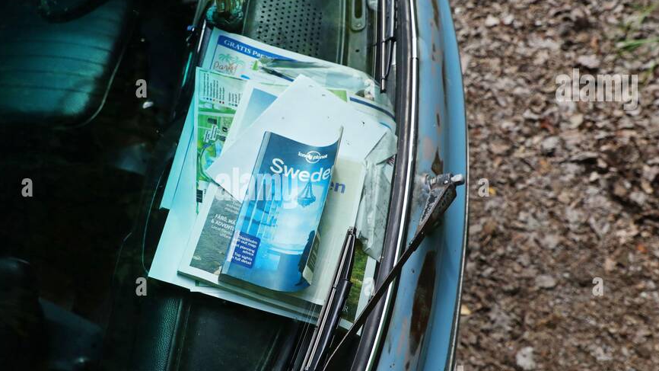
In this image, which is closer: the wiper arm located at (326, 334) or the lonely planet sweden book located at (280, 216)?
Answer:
wiper arm
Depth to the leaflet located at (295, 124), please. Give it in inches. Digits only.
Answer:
39.0
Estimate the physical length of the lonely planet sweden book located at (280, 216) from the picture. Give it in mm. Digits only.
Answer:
188
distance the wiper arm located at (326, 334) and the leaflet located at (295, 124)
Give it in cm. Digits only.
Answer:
32.2
